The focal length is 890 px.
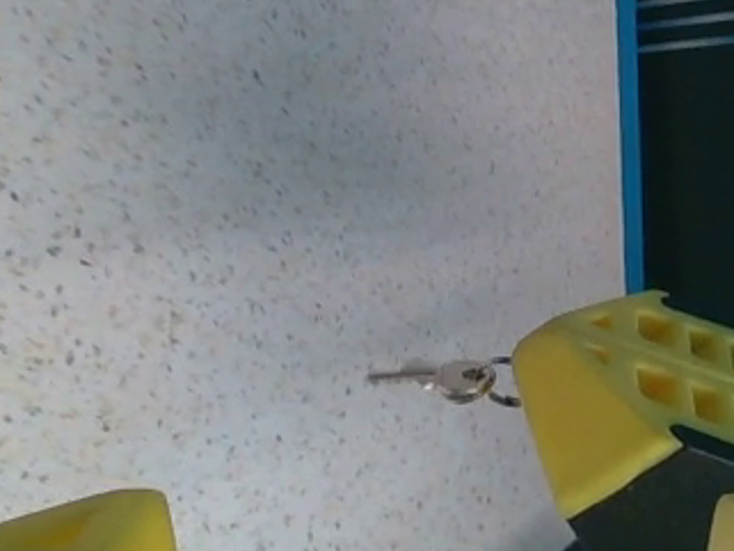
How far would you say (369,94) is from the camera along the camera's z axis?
1.339ft

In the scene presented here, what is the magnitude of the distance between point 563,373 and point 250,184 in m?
0.185

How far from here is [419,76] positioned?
1.447ft

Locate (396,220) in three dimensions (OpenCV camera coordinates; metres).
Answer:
(0.015, -0.027, 0.428)

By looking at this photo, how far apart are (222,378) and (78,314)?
69mm

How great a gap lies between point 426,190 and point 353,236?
65mm

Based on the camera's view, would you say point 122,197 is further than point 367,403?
No

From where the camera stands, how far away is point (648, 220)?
72.7 cm

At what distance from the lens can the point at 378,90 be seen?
1.355 ft

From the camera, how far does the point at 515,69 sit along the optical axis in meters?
0.523

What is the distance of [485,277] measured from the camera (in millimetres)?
500

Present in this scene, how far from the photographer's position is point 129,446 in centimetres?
30.8

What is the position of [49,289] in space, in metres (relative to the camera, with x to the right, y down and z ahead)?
(-0.097, 0.004, 0.281)

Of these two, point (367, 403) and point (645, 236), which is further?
point (645, 236)

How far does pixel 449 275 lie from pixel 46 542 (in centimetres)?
39.5

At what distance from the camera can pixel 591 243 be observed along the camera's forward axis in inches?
24.29
